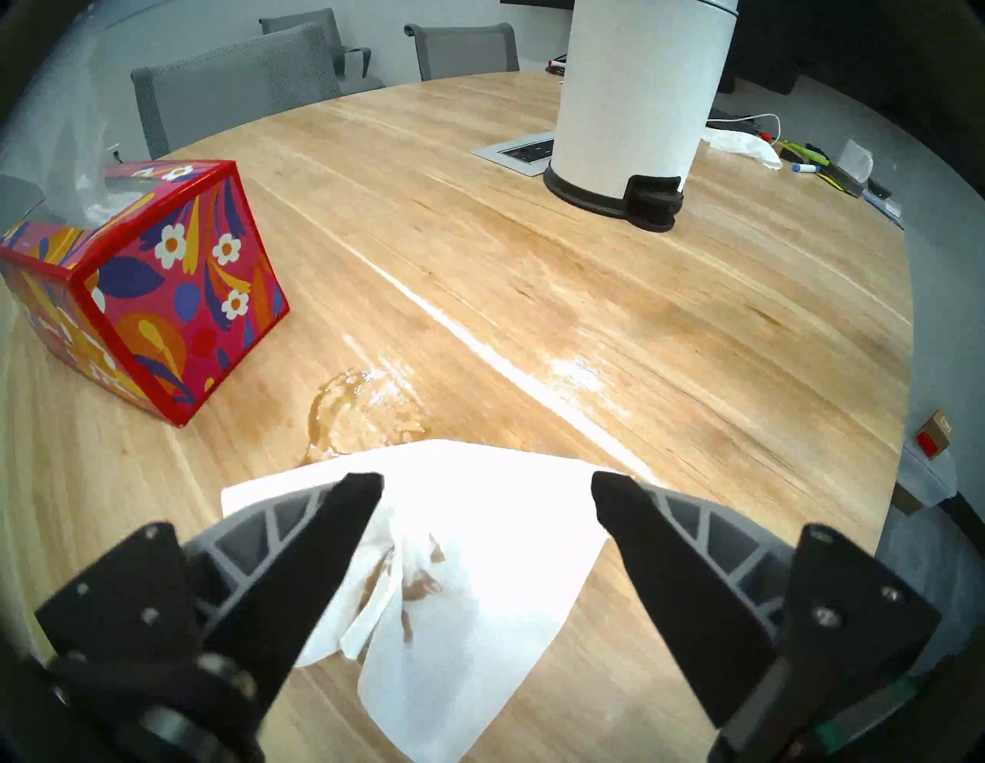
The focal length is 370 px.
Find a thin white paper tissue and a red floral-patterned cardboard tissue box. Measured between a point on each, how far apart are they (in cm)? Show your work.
Thin white paper tissue: pixel (487, 538), depth: about 18.0 cm
Red floral-patterned cardboard tissue box: pixel (155, 300), depth: about 17.3 cm
Difference in the image plane: about 21.5 cm
Depth difference = 18.0 - 17.3 = 0.7 cm
Total distance = sqrt(difference in the image plane^2 + depth difference^2) = sqrt(21.5^2 + 0.7^2) = 21.5 cm
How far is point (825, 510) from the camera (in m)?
0.20
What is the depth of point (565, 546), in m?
0.18
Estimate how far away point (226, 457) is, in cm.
20.4
